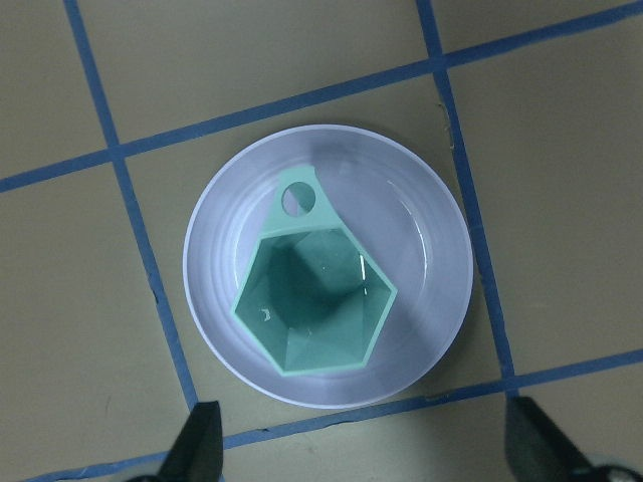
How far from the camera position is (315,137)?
0.313 metres

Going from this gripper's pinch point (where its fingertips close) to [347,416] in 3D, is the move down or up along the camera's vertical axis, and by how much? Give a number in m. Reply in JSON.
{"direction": "down", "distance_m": 0.077}

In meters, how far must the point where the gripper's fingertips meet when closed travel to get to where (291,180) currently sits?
0.133

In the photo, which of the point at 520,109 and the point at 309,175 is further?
the point at 520,109

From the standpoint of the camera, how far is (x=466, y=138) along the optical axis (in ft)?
1.075

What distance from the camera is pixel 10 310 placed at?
366mm

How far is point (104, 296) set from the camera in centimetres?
36.0

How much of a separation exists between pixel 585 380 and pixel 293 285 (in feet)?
0.746

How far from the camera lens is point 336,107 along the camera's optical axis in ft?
1.084

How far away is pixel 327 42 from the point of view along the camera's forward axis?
325 millimetres

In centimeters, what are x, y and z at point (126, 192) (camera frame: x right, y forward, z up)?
(-14.8, 34.8, 3.8)

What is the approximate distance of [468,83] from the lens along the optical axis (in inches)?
12.70

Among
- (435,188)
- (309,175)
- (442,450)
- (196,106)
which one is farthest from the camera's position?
(442,450)

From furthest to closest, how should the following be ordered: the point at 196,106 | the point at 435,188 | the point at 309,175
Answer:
the point at 196,106
the point at 435,188
the point at 309,175

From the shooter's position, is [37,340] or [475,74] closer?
[475,74]

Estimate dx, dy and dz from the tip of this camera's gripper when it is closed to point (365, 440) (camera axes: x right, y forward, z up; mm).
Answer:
(19, 203, -96)

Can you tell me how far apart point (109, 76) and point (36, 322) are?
7.83 inches

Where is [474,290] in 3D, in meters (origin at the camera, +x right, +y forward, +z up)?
(0.110, 0.341, -0.035)

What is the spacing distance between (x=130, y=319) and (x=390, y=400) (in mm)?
210

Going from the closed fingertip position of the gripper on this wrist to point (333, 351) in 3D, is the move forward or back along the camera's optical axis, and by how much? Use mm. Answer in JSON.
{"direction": "forward", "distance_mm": 107}

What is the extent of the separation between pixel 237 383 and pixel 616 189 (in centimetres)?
31.2

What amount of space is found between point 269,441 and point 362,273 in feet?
0.507

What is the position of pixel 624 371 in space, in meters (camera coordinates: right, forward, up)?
(0.222, 0.343, -0.095)

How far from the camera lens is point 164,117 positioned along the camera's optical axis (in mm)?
339

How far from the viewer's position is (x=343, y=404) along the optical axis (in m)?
0.332

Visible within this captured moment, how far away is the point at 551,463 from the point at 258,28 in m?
0.312
